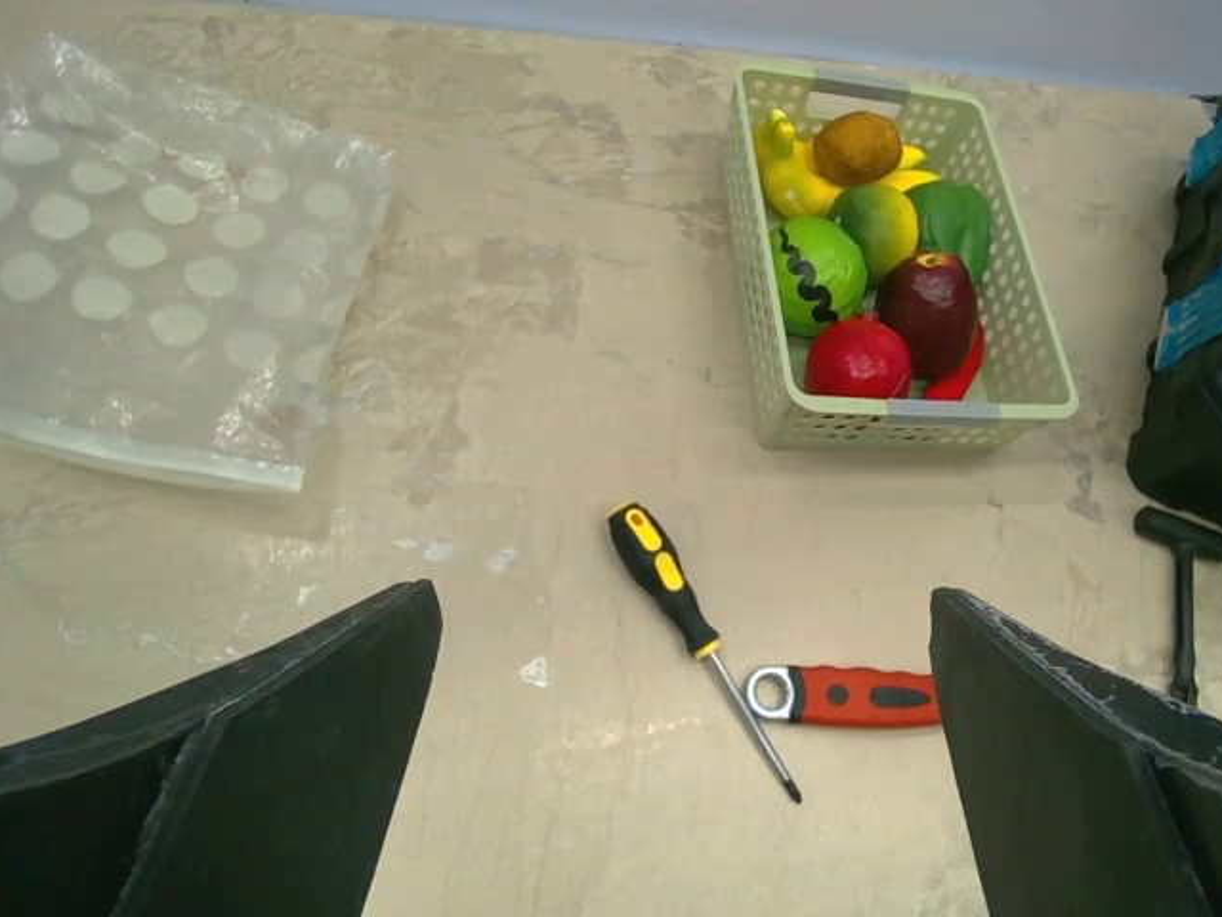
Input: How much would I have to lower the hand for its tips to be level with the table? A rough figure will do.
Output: 34 cm
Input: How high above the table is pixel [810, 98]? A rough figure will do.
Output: 6 cm
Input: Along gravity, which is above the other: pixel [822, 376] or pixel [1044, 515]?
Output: pixel [822, 376]
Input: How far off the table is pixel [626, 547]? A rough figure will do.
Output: 2 cm
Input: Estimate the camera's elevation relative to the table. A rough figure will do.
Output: 49 cm
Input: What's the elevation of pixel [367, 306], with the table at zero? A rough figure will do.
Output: 0 cm
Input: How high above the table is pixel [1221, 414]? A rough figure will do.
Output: 11 cm
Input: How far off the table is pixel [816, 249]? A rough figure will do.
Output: 8 cm
